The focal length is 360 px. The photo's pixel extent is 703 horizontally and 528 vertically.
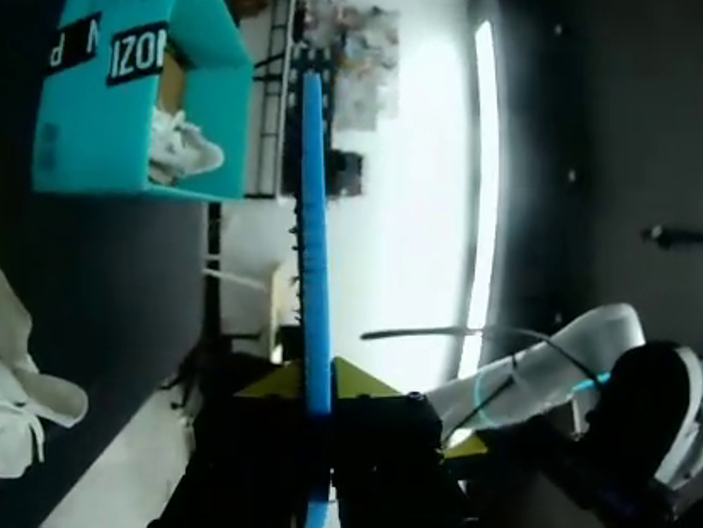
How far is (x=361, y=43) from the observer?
291.8 centimetres

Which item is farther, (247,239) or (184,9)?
(247,239)

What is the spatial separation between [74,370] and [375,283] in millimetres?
2934

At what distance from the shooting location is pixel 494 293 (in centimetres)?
280.1

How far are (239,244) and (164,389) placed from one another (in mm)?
1444

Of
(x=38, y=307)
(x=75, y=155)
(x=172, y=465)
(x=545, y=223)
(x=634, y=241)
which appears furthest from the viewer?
(x=545, y=223)

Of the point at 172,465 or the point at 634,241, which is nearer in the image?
the point at 634,241

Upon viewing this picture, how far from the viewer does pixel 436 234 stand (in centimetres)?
325.2

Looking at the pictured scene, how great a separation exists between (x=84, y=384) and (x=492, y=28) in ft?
11.509

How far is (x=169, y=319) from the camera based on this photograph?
0.684 m

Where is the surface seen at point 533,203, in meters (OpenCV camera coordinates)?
(1.655, -0.504, 2.925)

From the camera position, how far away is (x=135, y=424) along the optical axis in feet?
5.691

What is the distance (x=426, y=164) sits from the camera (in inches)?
124.04

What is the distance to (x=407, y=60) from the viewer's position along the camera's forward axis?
300.8 centimetres

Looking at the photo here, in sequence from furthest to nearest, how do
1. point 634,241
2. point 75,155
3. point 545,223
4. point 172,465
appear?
point 545,223 > point 172,465 > point 634,241 > point 75,155

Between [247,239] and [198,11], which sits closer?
[198,11]

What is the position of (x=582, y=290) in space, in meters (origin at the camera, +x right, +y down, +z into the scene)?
(1.985, 0.277, 2.625)

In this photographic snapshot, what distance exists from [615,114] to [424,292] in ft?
7.653

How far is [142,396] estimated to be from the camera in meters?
0.548

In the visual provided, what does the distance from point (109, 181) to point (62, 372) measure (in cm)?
26.1

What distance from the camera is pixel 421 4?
9.667 ft

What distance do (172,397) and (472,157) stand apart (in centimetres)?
332.0

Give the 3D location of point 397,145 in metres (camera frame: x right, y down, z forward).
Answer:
(0.423, -1.052, 3.085)
